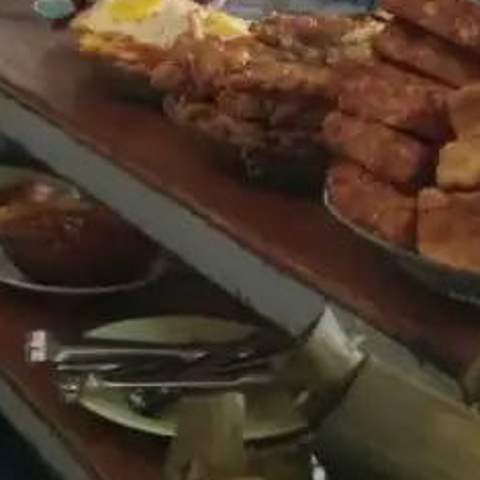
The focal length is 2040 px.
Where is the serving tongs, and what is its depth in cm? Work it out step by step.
Location: (141, 352)
Edges: (25, 354), (284, 346)
Apparent size = √((284 - 25)² + (354 - 346)²) = 259 px
True size ≈ 22.4 cm
Depth = focal length · true size / apparent size = 2040 · 22.4 / 259 = 176.4 cm
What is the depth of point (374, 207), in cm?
145.5
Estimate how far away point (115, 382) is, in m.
1.718
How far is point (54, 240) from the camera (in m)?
1.949
